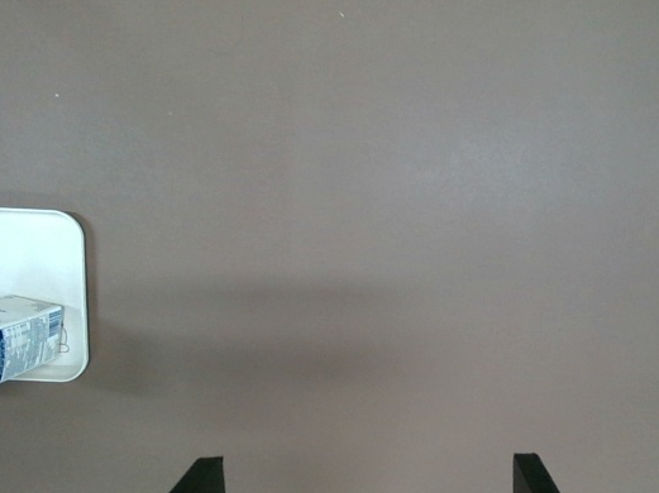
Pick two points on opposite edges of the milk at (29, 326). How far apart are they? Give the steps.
Real size: about 9.2 cm
Edges: (29, 298), (29, 371)
Size in the image = 371 - 298 = 73 px
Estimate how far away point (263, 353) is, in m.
0.634
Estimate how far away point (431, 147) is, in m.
0.598
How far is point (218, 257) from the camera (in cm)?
61.7
